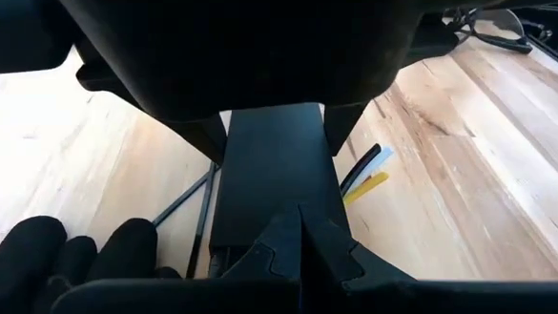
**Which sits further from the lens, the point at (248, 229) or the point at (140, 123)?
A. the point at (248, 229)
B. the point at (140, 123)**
B

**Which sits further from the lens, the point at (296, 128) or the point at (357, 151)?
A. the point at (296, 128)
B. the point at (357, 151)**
B

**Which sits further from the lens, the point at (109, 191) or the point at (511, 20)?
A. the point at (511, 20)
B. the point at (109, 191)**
A

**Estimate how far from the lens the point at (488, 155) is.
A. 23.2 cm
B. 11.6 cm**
A

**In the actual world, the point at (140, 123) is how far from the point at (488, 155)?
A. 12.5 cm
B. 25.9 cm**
B

